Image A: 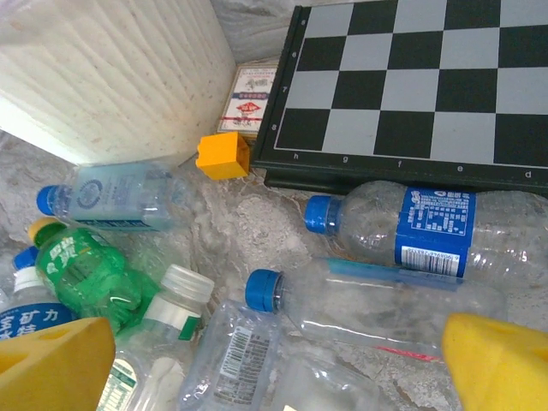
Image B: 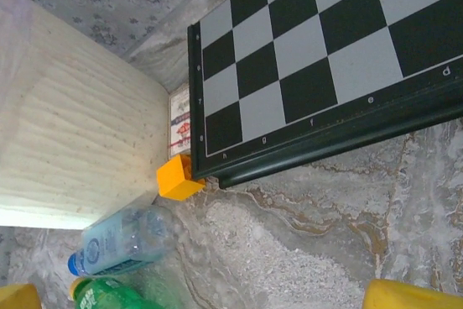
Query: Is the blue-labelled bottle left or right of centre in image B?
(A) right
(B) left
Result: (B) left
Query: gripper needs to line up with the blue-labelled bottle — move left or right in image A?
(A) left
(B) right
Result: (B) right
